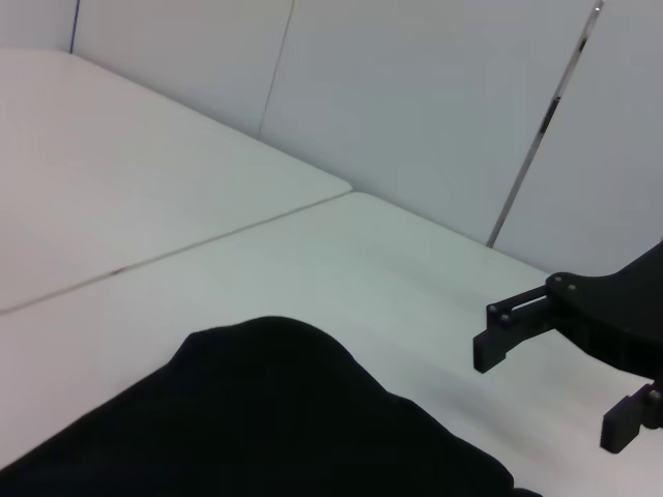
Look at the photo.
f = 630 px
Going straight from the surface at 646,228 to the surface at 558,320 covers 45.2 cm.
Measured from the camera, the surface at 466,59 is 78.5 cm away.
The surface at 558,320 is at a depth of 36.3 cm.
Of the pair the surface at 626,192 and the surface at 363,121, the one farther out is the surface at 363,121.
